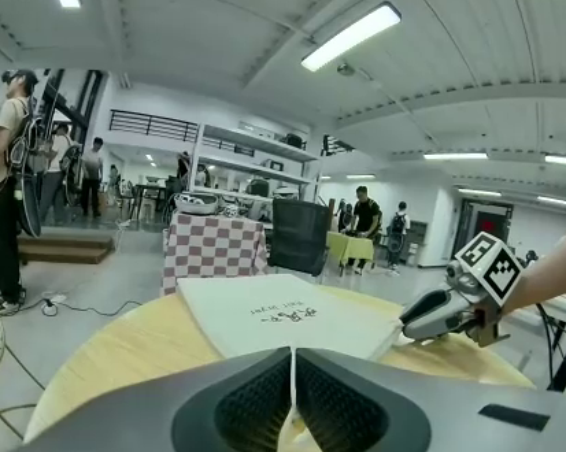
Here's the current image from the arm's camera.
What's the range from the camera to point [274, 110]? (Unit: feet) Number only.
12.0
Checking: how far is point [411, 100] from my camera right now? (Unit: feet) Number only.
8.4
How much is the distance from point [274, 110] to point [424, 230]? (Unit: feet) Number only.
15.1
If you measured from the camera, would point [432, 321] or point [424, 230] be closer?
point [432, 321]
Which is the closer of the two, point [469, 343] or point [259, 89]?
point [469, 343]
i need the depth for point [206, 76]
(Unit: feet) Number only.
9.5
